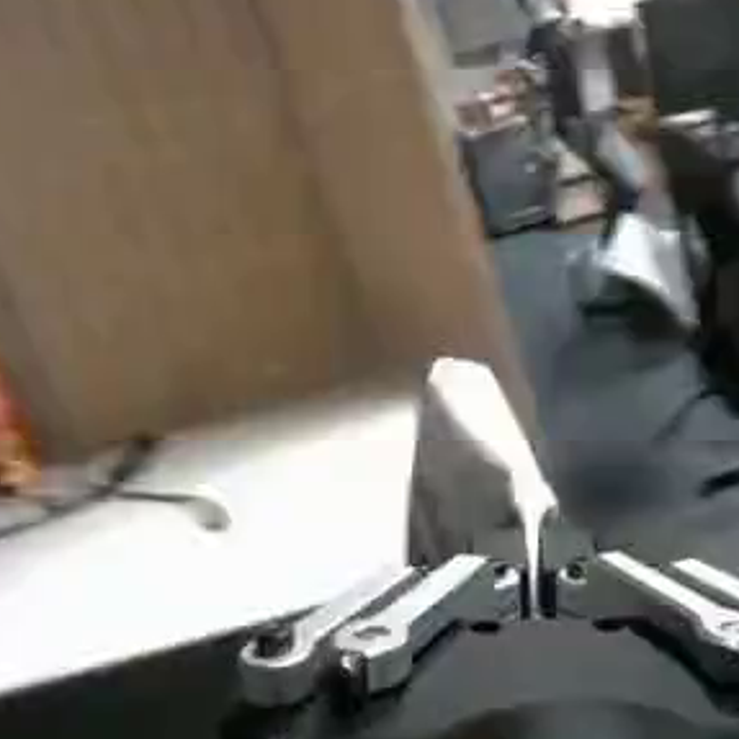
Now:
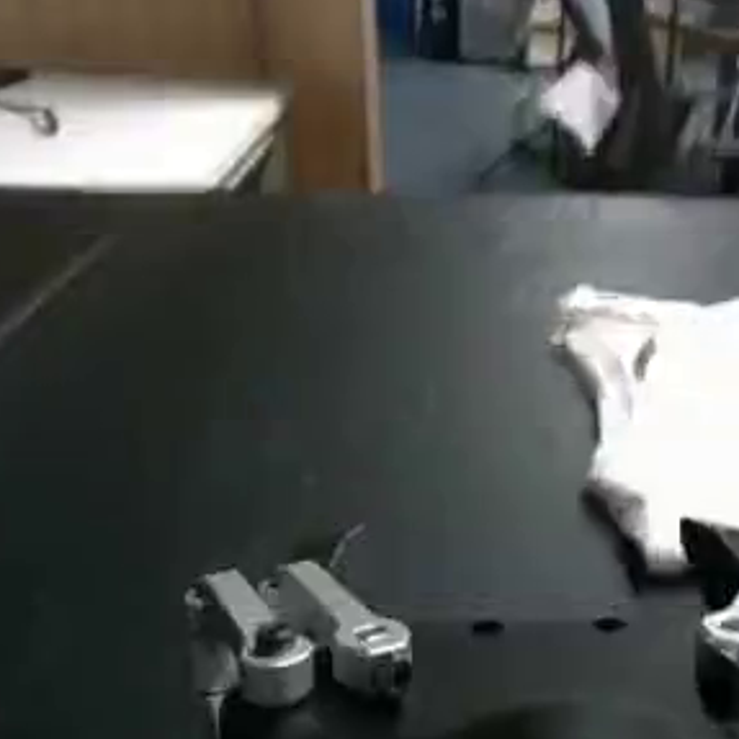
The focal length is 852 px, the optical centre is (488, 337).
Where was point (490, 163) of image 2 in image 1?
[566, 337]
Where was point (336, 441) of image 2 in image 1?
out of view
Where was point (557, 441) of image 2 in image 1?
out of view
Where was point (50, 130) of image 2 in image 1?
[216, 524]
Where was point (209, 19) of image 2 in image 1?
[309, 323]
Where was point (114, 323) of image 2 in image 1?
out of view
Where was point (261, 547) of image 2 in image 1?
out of view
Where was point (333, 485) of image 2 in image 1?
out of view
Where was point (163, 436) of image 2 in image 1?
out of view
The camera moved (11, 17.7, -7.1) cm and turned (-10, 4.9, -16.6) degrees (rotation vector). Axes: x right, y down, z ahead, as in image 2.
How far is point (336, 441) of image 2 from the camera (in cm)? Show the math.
In image 1: out of view, so can't triangulate
Depth by eye: about 41.4 cm
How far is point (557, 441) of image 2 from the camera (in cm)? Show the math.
In image 1: out of view, so can't triangulate
Depth by eye: about 41.8 cm
